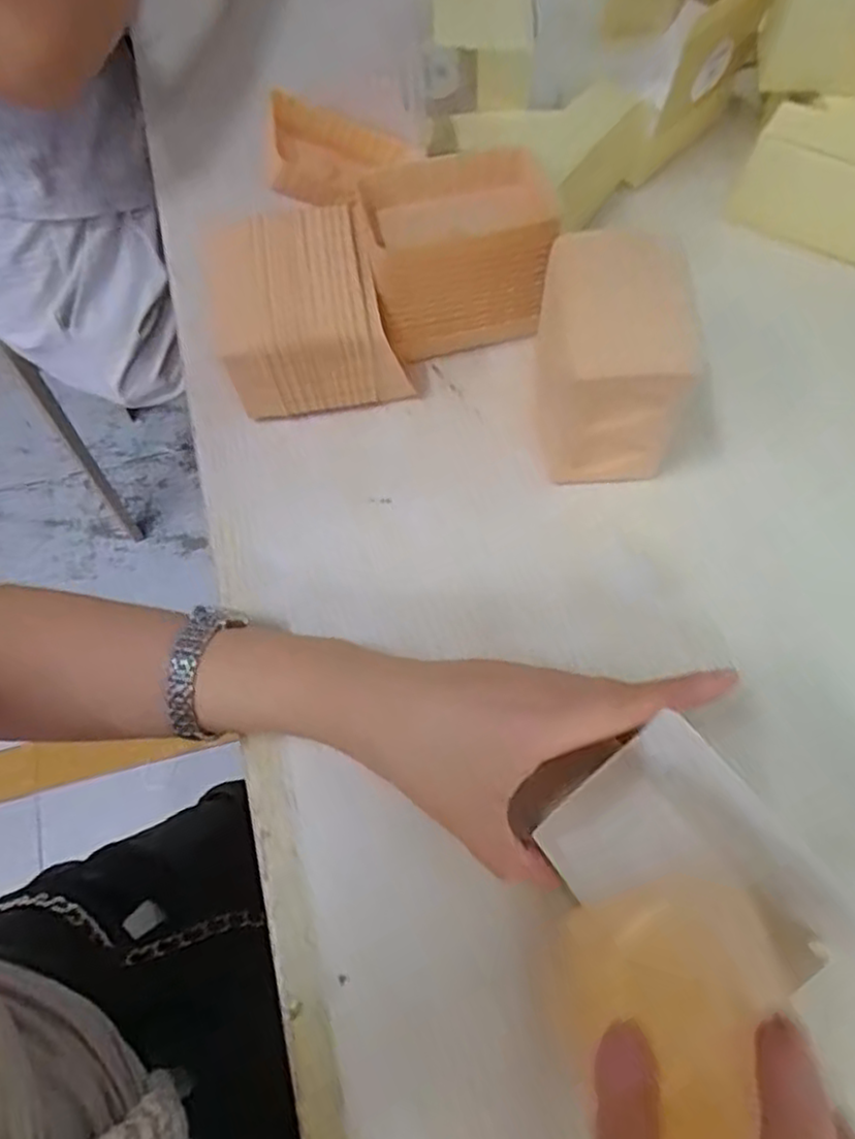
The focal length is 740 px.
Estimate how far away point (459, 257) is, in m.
0.38
